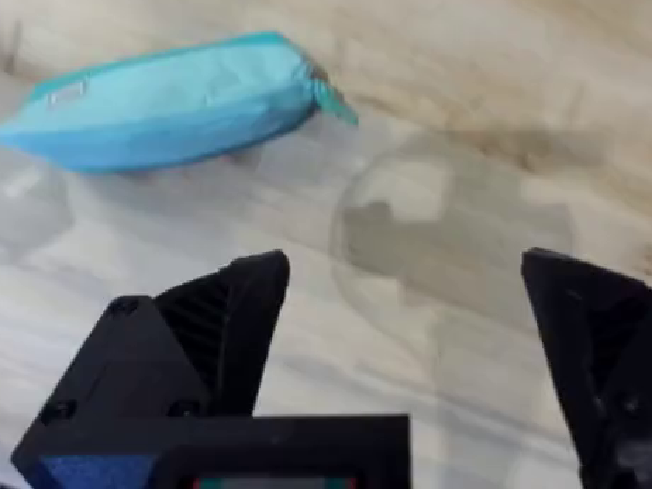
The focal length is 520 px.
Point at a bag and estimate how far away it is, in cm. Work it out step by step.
Pixel: (172, 107)
Edges: (159, 54), (182, 162)
Size in the image = sqrt((182 - 159)^2 + (162 - 54)^2) = 110 px
Physical size: about 8.1 cm
Distance = focal length * physical size / size in the image = 520 * 8.1 / 110 = 38.3 cm
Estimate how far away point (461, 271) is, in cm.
46.2
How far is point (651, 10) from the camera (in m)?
0.440
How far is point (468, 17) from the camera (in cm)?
43.6
